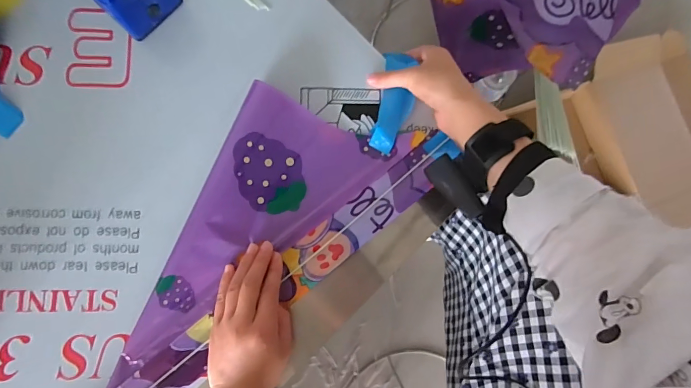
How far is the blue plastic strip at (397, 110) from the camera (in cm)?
44.7
